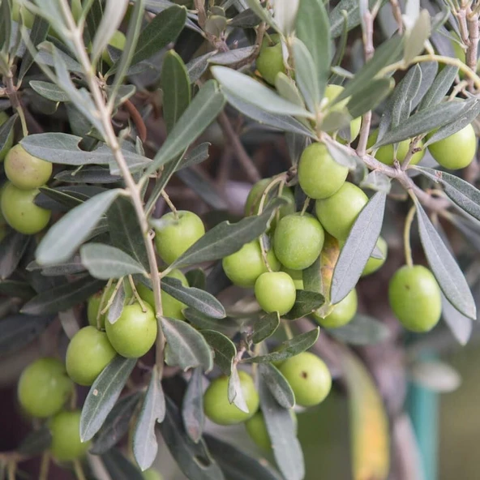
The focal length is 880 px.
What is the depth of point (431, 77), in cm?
30.6
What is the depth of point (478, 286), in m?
0.448
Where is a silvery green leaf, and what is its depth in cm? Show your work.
Pixel: (445, 267)
Edges: (415, 199), (473, 319)
Span in pixels = sqrt((473 - 415)**2 + (319 - 199)**2) = 133 px
Physical span ~ 4.5 cm
Distance = focal length * physical span / span in pixels = 880 * 4.5 / 133 = 29.8 cm
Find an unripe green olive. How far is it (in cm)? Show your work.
Pixel: (415, 297)
Edges: (405, 265), (425, 331)
Span in pixels = sqrt((425 - 405)**2 + (331 - 265)**2) = 69 px
Physical span ~ 2.6 cm
Distance = focal length * physical span / span in pixels = 880 * 2.6 / 69 = 33.2 cm
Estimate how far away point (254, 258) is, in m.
0.296
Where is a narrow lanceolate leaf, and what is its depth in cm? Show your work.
Pixel: (72, 152)
Edges: (20, 142), (148, 161)
Span in pixels = sqrt((148 - 20)**2 + (161 - 142)**2) = 129 px
Physical span ~ 4.1 cm
Distance = focal length * physical span / span in pixels = 880 * 4.1 / 129 = 28.0 cm
